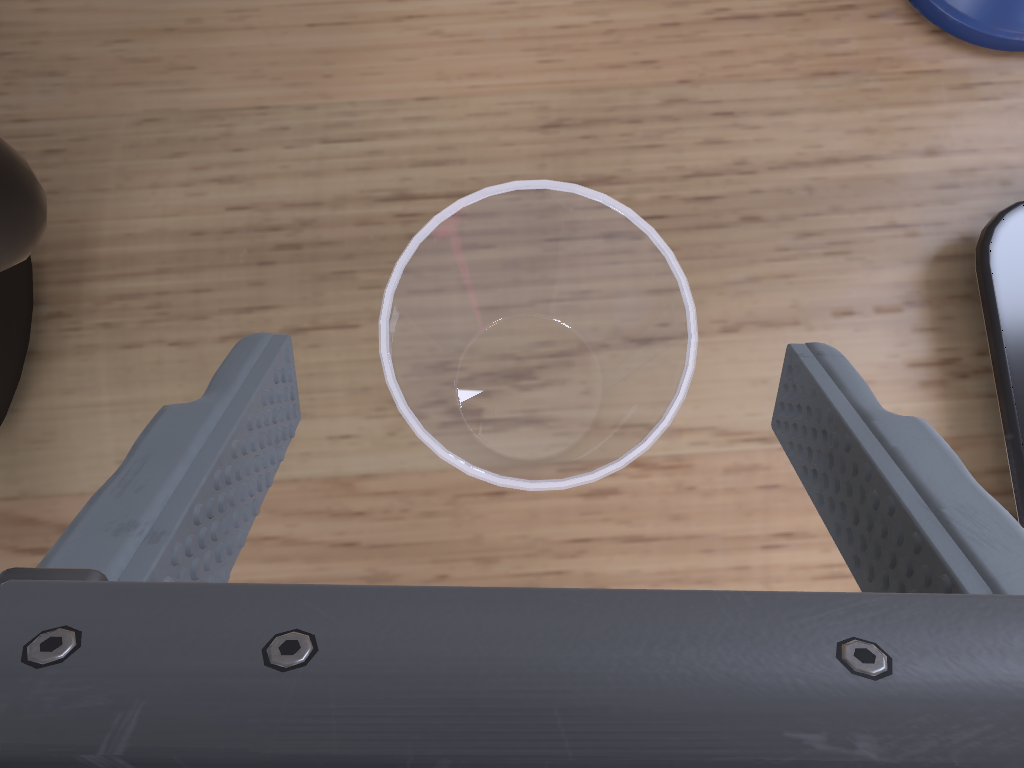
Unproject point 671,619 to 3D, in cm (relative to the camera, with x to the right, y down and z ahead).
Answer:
(1.5, 2.2, 7.3)

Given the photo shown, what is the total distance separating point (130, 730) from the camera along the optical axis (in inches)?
2.44

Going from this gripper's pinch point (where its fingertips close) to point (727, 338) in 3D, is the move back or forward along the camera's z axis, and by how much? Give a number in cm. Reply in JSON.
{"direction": "forward", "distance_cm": 8.4}

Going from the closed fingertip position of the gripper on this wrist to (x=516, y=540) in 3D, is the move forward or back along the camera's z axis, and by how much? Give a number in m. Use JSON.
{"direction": "forward", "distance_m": 0.073}

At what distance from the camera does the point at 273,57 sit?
263mm

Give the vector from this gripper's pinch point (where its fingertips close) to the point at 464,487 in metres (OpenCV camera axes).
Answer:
(-0.020, 0.032, 0.075)

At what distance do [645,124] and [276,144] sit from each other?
0.396ft

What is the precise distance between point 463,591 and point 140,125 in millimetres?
240

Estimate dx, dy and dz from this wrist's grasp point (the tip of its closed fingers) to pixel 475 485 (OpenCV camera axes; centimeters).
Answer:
(-1.6, 3.1, 7.6)

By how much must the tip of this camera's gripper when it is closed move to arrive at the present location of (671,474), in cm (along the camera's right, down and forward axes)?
(4.3, 2.8, 7.7)

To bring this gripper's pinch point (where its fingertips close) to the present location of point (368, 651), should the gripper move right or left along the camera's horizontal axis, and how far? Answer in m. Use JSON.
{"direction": "left", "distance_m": 0.018}

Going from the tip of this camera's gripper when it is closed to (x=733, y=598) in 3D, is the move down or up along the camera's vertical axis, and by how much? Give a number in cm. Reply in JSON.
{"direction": "down", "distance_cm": 2.1}

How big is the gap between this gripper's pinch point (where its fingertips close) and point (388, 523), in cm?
9.5

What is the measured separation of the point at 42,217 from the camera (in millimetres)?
175

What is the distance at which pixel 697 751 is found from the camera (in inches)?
2.41

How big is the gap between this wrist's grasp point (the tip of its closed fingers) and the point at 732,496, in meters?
0.103

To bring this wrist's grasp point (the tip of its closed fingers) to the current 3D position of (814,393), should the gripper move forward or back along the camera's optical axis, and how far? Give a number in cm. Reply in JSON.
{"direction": "back", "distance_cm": 2.0}

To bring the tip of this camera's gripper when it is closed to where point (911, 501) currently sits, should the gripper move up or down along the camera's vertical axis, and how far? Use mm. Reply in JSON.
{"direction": "down", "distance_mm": 17}

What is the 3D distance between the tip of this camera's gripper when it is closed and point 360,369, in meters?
0.097
